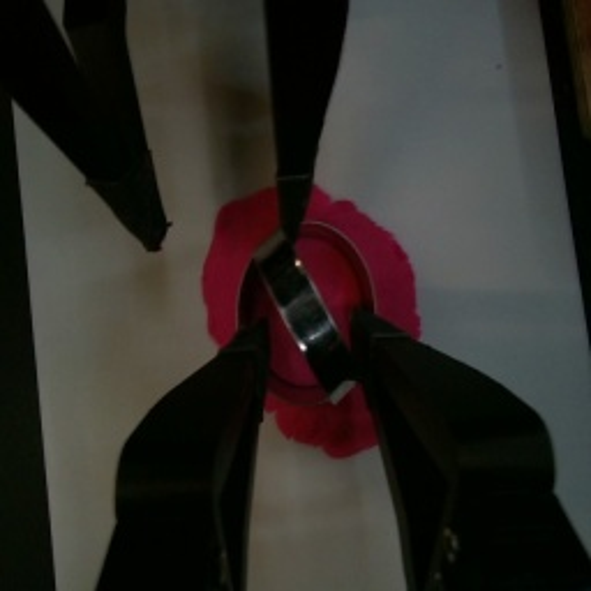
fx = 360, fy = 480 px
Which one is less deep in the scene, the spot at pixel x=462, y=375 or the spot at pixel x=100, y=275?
The spot at pixel x=462, y=375
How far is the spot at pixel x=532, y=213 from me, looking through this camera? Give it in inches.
7 inches
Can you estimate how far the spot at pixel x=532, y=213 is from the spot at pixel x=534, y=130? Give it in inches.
1 inch
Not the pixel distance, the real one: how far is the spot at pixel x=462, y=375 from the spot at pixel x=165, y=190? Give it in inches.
5 inches
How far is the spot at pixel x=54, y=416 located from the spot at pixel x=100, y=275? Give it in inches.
2 inches
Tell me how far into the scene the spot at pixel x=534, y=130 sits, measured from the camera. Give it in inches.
6 inches
